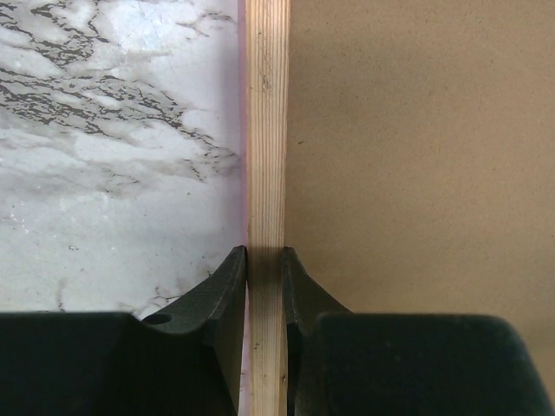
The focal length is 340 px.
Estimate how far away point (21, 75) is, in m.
0.12
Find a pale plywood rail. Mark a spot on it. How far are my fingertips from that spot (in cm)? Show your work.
Where the fingertips would meet: at (264, 255), depth ≈ 14.9 cm
Pale plywood rail: at (266, 16), depth ≈ 11.9 cm
Ahead = object depth − fingertip depth = 11.9 − 14.9 = -3.0 cm
Right of the fingertips ≈ 0.2 cm
Down from the fingertips ≈ -8.8 cm
Distance = √(ahead² + right² + down²) = √((-3.0)² + 0.2² + (-8.8)²) = 9.3 cm
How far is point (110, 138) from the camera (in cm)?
13.1
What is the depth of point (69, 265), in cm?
14.5
